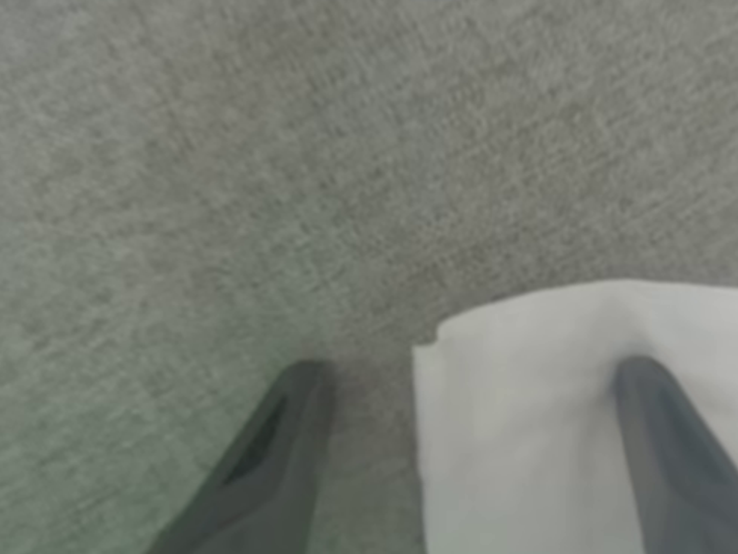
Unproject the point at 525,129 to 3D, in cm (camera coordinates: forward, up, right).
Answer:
(10.3, 2.1, 2.2)

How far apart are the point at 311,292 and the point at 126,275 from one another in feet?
0.080

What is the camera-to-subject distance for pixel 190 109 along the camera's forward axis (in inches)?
4.13

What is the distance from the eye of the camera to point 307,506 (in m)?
0.089

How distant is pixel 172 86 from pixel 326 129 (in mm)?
20

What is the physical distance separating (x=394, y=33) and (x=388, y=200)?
0.022m

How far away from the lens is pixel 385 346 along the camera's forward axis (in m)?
0.106

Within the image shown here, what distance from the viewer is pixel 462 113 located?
10.3 centimetres

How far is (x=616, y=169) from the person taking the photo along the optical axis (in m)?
0.103

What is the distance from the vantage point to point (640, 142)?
0.102 meters

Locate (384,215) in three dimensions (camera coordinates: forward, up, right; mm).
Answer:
(105, 9, 2)

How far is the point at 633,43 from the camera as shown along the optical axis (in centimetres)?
10.0

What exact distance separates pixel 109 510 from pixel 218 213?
1.71 inches

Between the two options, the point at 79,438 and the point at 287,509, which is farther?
the point at 79,438

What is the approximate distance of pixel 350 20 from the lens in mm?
103

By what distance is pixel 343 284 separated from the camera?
10.6 cm

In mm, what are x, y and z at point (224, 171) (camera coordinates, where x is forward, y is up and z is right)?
(106, 14, -19)

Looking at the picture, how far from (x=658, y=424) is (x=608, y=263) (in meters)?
0.028

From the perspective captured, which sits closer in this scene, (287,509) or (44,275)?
(287,509)

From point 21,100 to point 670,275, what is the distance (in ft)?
0.295

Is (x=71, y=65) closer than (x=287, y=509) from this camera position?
No
